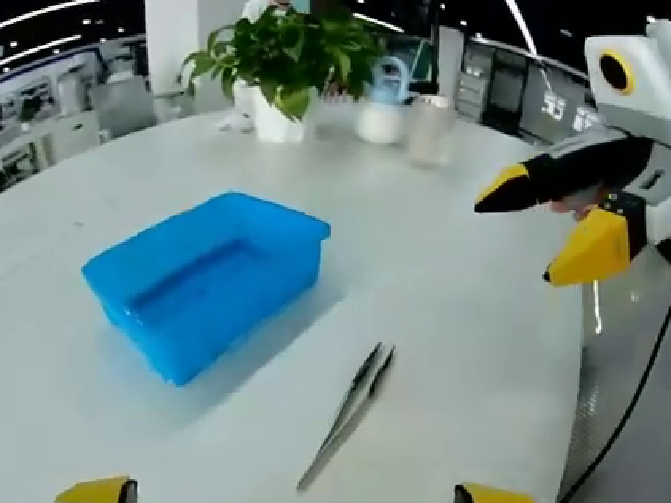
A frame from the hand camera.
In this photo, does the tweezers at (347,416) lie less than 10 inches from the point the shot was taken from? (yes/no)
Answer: yes
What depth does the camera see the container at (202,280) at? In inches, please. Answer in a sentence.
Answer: From the viewpoint of this photo, the container at (202,280) is 11.1 inches away.
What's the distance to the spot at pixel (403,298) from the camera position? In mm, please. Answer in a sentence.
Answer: From where the picture was taken, the spot at pixel (403,298) is about 290 millimeters away.
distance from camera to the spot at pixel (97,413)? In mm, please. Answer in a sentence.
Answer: The depth of the spot at pixel (97,413) is 161 millimeters.
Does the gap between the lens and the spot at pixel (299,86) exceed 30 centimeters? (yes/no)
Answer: yes
